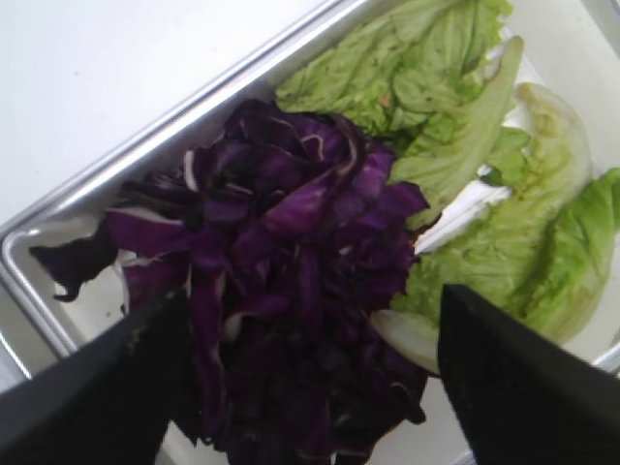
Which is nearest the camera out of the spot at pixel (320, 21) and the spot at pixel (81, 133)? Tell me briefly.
Pretty sure it's the spot at pixel (320, 21).
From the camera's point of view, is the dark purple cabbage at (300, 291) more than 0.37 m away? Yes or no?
No.
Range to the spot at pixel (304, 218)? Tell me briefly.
Somewhere near 0.160 m.
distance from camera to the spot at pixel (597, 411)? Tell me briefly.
0.064 m from the camera.
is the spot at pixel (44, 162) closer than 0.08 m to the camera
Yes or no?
No.
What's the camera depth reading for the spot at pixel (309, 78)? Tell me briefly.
The camera is 0.161 m from the spot at pixel (309, 78).
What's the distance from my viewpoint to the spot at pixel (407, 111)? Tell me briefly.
It's about 0.162 m away.
